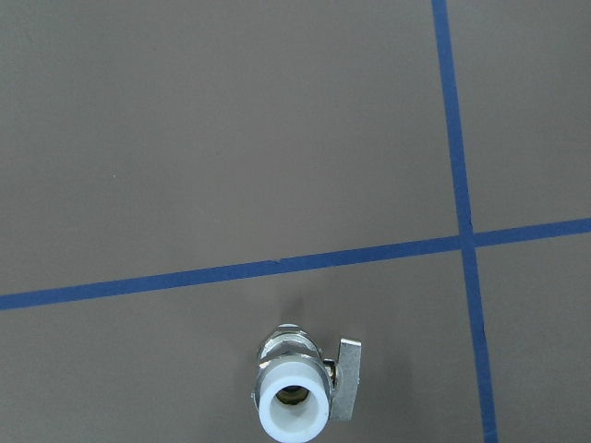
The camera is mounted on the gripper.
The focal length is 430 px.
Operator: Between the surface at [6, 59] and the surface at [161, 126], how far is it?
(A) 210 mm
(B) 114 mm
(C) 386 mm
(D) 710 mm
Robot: B
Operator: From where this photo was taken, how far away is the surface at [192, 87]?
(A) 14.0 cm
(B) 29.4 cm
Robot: B
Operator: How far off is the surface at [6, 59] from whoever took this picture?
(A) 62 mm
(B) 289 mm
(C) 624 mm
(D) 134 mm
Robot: B
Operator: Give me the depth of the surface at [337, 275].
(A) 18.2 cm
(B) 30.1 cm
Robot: B
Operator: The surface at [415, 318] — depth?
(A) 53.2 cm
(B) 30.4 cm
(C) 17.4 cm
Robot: B
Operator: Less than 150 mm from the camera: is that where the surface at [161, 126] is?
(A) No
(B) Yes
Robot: A
